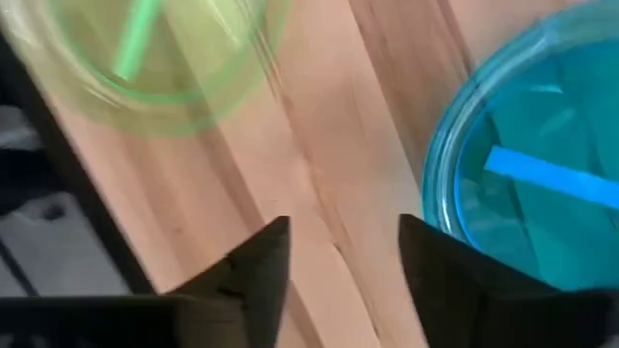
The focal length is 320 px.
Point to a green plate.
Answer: 152,56
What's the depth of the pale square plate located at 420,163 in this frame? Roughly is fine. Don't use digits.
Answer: Not in this picture.
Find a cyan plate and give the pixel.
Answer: 546,163
